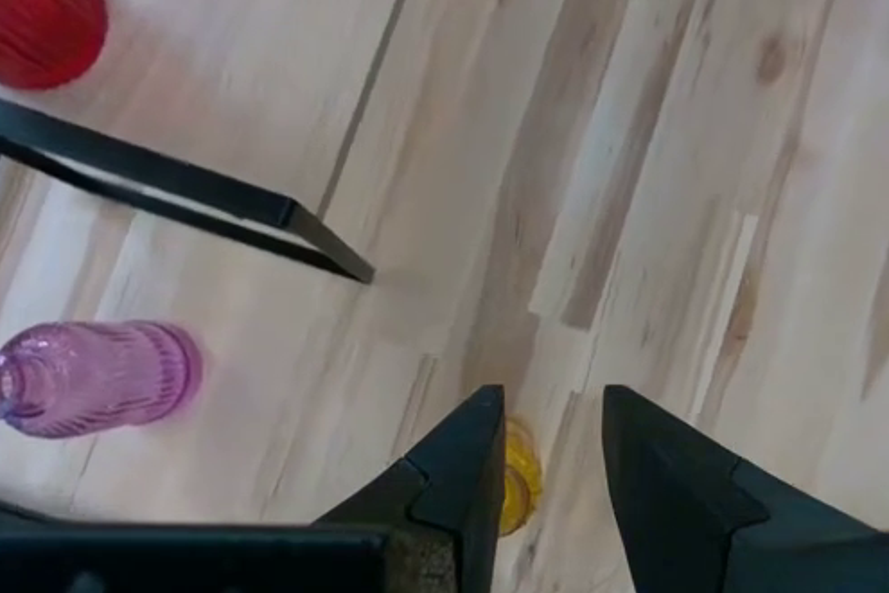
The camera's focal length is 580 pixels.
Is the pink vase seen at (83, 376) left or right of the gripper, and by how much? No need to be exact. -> left: 0.22 m
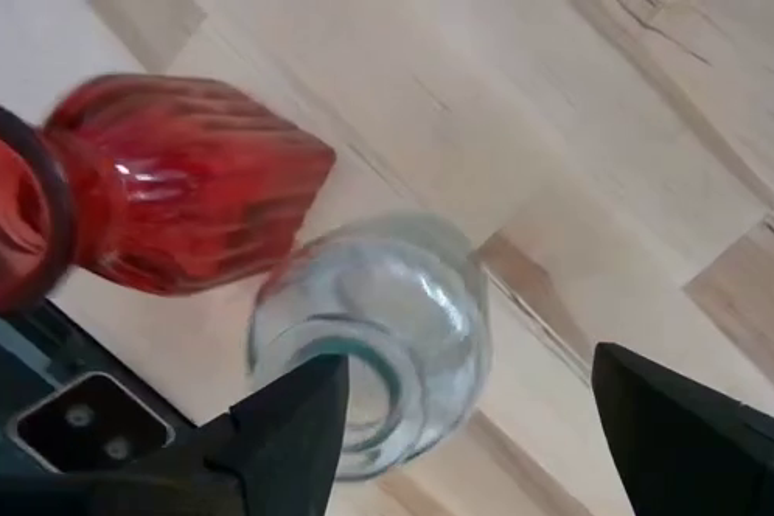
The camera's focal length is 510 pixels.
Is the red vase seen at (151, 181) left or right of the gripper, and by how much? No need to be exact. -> left: 0.07 m
